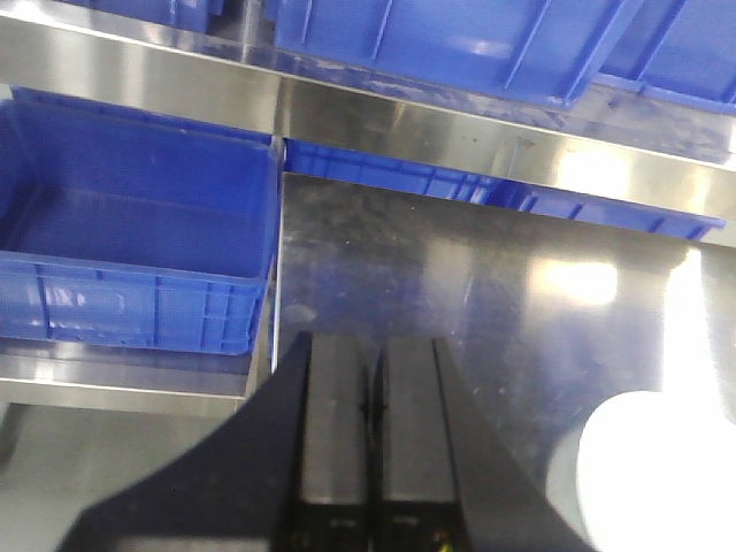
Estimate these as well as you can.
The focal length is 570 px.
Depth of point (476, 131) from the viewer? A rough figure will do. 50 cm
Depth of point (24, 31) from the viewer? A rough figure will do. 41 cm
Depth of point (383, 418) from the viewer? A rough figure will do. 9 cm
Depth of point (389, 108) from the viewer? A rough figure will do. 47 cm
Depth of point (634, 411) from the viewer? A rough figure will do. 41 cm
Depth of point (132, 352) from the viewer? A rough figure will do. 81 cm
